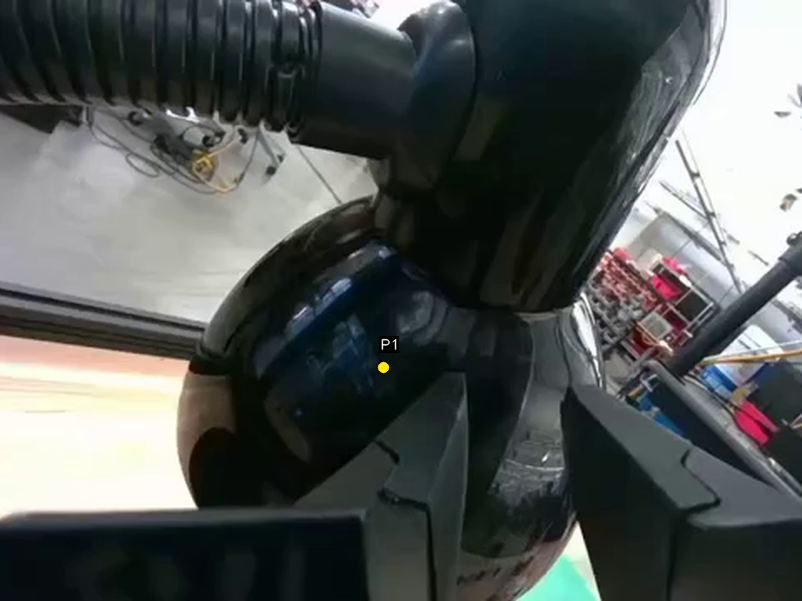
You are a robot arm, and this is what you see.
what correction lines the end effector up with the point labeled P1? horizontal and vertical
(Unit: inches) 1.1 in left, 0.3 in up
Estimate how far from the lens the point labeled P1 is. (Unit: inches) 4.3 in
